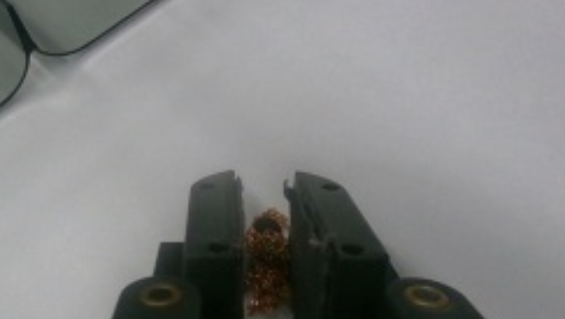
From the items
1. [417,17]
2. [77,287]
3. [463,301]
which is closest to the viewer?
[463,301]

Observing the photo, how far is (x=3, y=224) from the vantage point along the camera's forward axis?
0.111m

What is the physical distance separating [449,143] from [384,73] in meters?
0.026

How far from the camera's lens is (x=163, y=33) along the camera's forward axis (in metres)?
0.145

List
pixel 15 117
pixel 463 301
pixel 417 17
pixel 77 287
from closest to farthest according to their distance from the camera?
pixel 463 301
pixel 77 287
pixel 15 117
pixel 417 17

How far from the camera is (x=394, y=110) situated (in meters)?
0.136

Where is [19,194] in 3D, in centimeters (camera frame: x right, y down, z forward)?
(-6.4, 0.8, 11.6)

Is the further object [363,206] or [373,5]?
[373,5]

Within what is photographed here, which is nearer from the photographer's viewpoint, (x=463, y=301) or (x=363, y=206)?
(x=463, y=301)

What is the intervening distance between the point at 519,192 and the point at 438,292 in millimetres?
65

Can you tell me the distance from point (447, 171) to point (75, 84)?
9.9 centimetres

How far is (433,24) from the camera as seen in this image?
15.3 centimetres

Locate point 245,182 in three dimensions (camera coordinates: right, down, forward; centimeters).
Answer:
(-0.9, 0.6, 12.2)

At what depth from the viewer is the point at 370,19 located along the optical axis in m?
0.153

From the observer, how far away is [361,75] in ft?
0.465

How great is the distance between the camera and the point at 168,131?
0.420 feet

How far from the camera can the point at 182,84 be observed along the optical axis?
5.37 inches

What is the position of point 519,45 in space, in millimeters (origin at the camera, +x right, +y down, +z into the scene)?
(64, -31, 151)

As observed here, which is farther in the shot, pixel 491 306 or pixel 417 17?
pixel 417 17

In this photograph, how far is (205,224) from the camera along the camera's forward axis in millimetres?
82

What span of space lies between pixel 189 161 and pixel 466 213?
6.6cm

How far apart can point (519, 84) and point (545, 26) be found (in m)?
0.024
